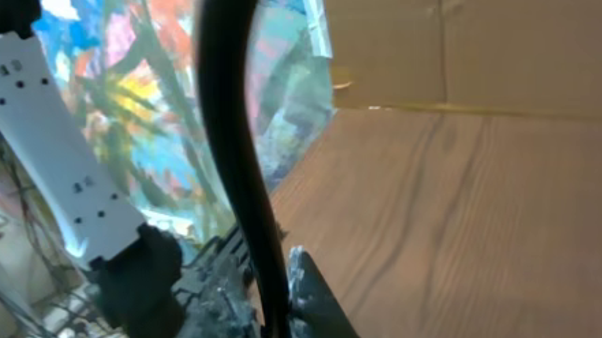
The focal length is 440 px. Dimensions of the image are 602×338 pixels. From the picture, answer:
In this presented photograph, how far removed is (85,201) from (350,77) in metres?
0.601

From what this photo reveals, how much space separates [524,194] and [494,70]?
0.227m

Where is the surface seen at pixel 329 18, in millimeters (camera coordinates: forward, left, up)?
(803, -51, 276)

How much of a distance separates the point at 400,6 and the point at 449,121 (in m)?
0.207

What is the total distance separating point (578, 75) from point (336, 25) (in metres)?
0.381

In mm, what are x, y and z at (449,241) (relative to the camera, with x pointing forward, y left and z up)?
(545, -173, -85)

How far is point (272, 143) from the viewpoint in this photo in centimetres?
106.0

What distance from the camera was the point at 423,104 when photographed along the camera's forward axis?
80.8cm

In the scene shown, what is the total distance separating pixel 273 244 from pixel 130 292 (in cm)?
35.9

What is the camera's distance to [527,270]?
494mm

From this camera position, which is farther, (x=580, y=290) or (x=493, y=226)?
(x=493, y=226)

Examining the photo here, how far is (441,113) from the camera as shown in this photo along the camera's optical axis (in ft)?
2.589

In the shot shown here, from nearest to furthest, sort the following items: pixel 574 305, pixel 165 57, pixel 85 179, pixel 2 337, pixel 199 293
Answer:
pixel 85 179, pixel 574 305, pixel 199 293, pixel 165 57, pixel 2 337

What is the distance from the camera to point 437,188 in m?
0.627

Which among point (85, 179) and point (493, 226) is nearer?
point (85, 179)

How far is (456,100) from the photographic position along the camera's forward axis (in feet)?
2.541

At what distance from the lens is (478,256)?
1.708 feet

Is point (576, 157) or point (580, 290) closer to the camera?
point (580, 290)

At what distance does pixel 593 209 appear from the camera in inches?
21.48

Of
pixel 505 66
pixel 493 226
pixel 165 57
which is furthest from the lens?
pixel 165 57

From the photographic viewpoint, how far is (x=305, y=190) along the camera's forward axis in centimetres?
68.5

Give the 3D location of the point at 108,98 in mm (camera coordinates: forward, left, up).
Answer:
(1314, 598, 218)

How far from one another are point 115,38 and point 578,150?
107.3cm
